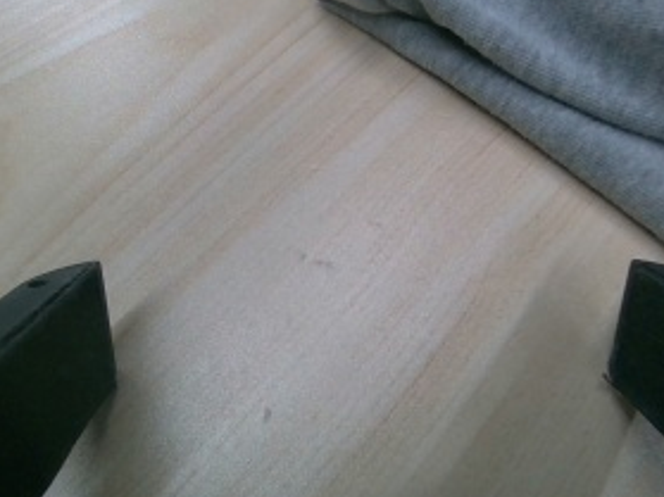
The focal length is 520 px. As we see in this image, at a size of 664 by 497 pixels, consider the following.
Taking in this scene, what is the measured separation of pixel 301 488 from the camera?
0.09 m

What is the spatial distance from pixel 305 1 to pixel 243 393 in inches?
4.23

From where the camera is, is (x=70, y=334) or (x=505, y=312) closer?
(x=70, y=334)

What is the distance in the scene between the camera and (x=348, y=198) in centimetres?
11.5

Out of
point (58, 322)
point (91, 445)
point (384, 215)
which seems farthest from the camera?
point (384, 215)

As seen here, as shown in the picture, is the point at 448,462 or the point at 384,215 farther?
the point at 384,215

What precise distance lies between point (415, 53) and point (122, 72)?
7.4 cm

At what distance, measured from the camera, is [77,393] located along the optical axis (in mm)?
73

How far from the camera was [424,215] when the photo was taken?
11.4 cm

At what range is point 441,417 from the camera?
9.6 cm

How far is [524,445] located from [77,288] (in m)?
0.08

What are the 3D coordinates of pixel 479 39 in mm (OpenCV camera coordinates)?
(33, -47, 116)

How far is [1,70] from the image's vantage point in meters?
0.13

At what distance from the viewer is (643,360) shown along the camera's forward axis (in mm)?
82

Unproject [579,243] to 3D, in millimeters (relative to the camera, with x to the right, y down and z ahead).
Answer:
(53, -1, 113)

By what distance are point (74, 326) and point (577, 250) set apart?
98 mm

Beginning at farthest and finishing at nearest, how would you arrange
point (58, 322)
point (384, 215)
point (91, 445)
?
1. point (384, 215)
2. point (91, 445)
3. point (58, 322)

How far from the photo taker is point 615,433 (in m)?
0.10

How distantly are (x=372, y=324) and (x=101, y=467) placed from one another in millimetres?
55

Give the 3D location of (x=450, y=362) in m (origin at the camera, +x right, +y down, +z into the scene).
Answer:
(0.023, 0.022, 0.100)

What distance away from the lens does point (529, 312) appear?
10.5 cm

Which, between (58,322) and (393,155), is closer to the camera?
(58,322)
